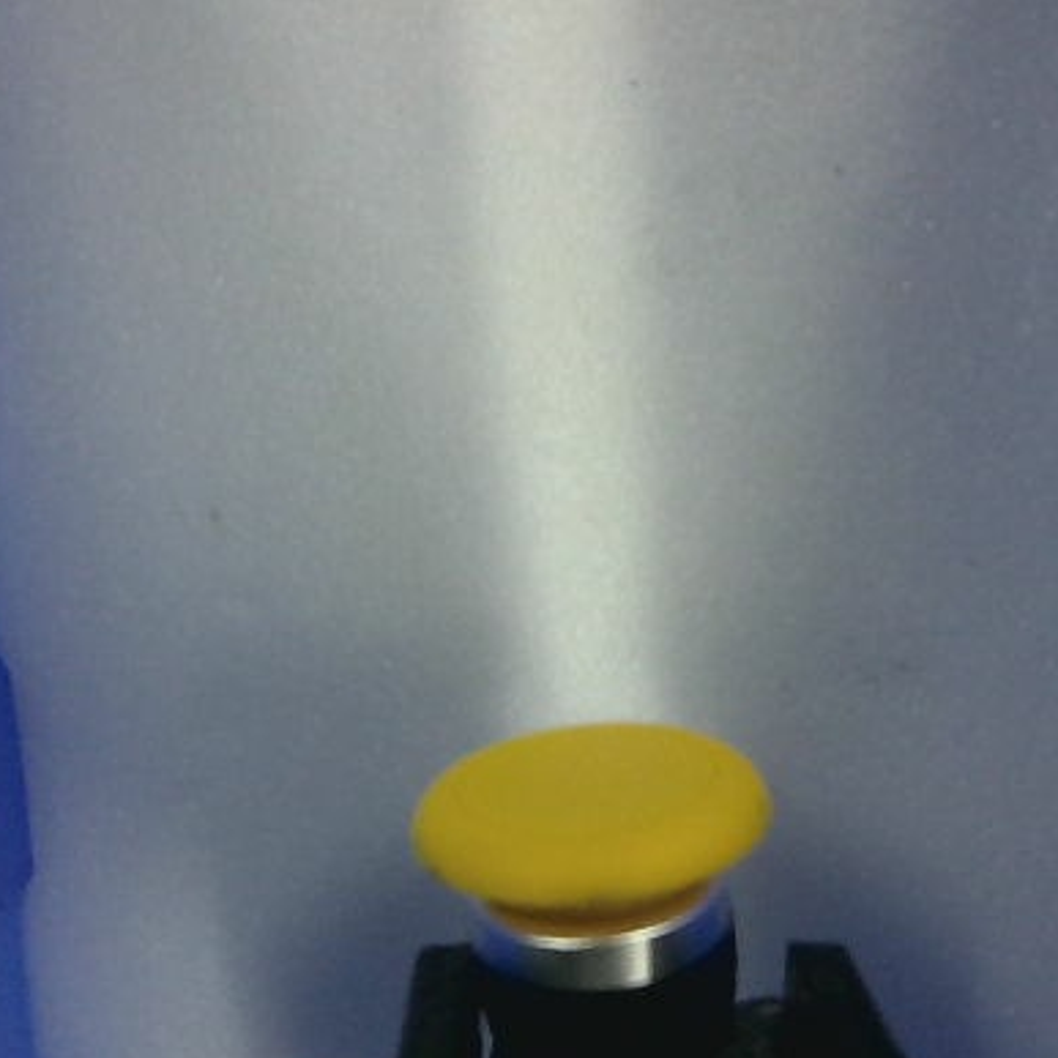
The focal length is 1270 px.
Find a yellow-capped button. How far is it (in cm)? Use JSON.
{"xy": [591, 826], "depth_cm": 14.4}
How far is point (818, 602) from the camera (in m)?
0.173
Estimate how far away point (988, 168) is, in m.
0.164
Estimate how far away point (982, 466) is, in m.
0.170
